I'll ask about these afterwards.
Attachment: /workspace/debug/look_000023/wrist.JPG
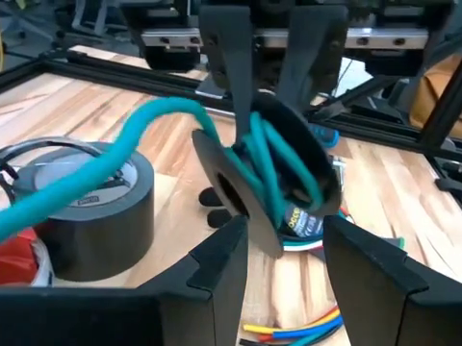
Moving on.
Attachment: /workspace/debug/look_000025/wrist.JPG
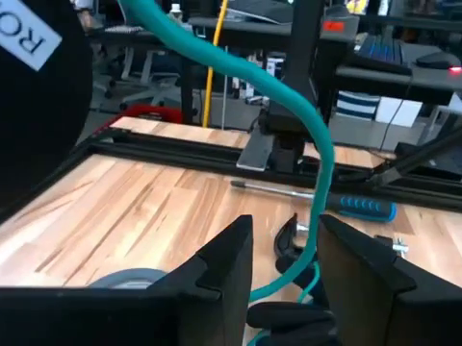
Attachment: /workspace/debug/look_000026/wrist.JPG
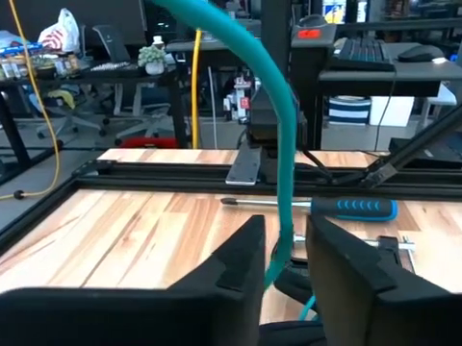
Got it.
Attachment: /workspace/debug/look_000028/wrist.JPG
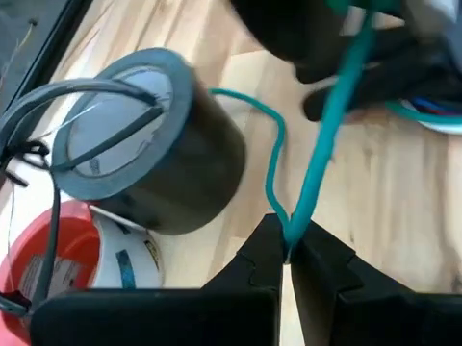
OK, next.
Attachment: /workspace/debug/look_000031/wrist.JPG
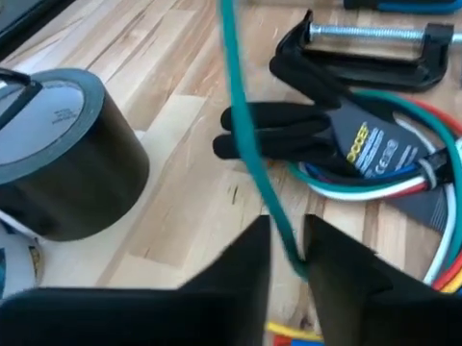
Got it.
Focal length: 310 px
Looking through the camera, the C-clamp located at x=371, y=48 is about 11.8 inches away.
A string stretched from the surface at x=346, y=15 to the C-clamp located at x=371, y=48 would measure 2.8 inches.
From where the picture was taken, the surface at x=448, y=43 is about 10.4 inches away.
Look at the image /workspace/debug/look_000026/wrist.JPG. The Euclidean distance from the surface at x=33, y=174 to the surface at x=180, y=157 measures 94.7 inches.
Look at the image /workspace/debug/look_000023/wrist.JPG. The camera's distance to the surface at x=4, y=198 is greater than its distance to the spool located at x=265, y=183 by 8.2 inches.
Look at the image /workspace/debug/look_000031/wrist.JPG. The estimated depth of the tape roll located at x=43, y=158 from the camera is 7.2 inches.
